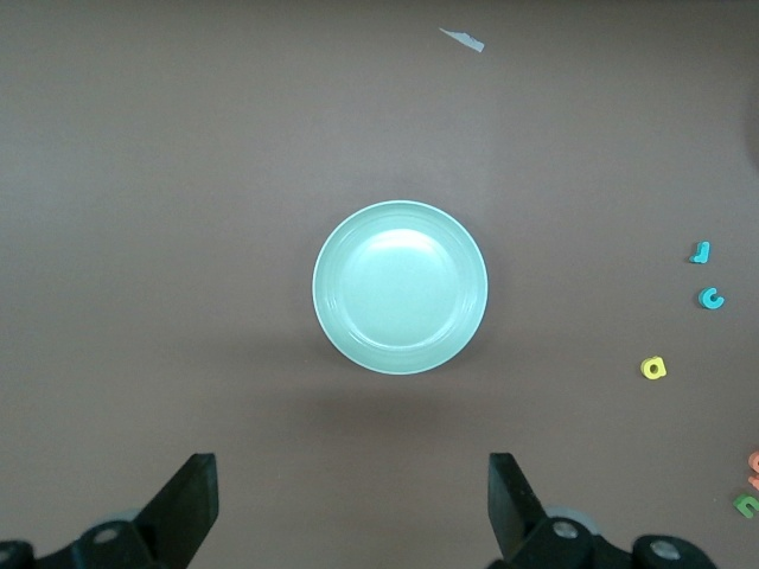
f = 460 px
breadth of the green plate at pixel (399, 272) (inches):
7.7
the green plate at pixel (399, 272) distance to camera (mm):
538
